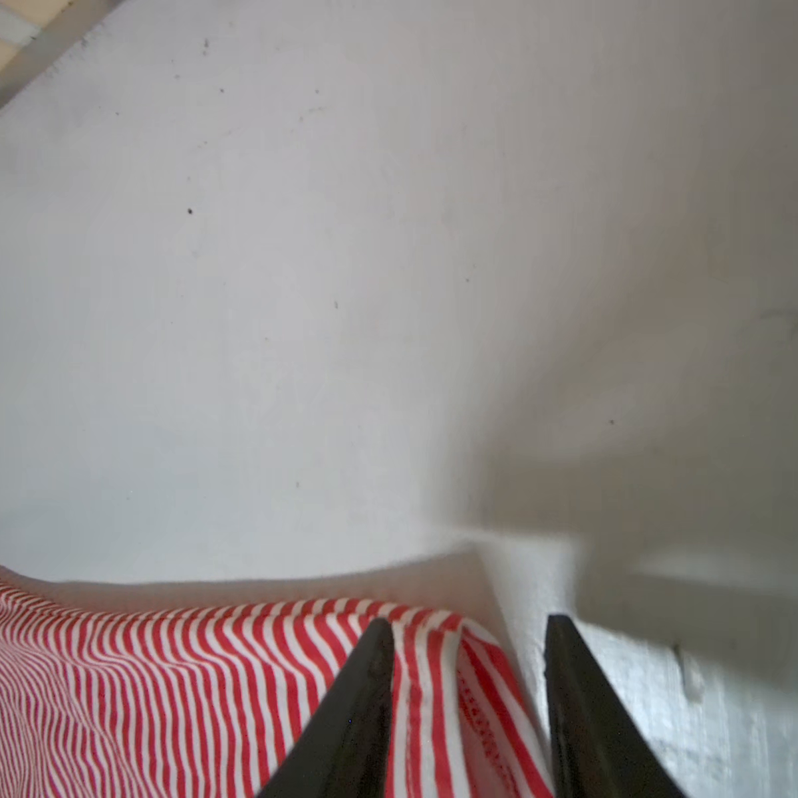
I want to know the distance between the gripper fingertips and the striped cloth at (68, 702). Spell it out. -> twenty-six centimetres
